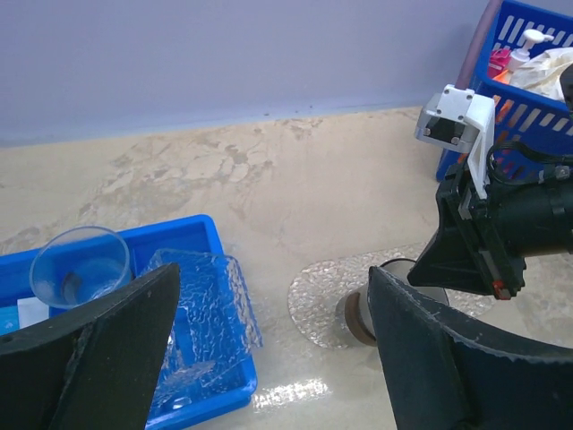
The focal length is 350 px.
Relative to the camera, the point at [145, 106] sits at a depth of 58.1 centimetres.
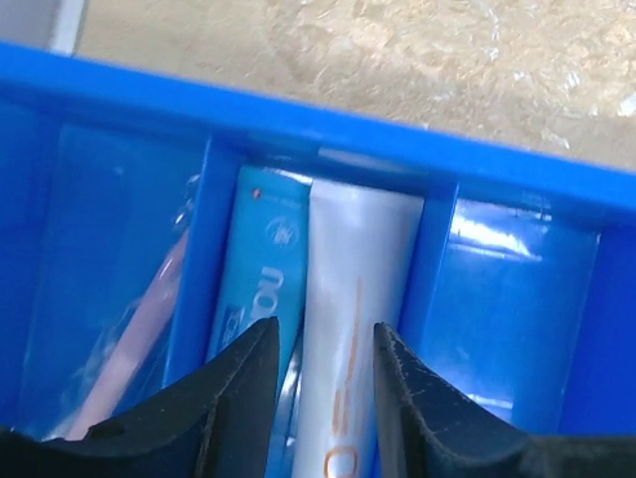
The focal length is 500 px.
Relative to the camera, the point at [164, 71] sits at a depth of 22.8 centimetres.
